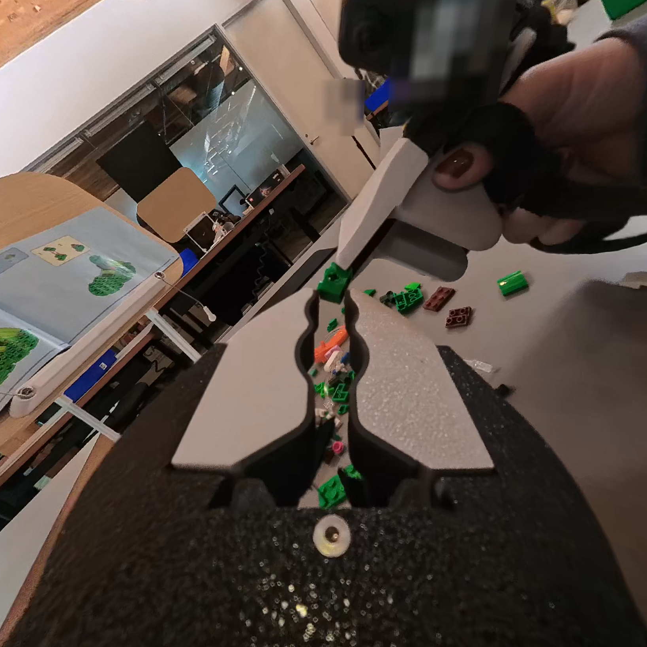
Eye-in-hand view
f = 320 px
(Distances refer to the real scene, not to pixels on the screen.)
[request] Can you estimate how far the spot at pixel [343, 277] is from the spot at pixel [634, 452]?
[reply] About 5.1 in
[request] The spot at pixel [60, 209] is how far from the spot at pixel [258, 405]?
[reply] About 19.8 in
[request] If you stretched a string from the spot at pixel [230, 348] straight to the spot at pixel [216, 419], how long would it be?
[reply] About 1.0 in
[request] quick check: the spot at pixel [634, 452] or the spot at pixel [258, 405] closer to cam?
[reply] The spot at pixel [258, 405]
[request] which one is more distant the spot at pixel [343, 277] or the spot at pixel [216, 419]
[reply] The spot at pixel [343, 277]
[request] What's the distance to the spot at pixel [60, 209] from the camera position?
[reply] About 16.5 in
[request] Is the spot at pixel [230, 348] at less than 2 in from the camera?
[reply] No
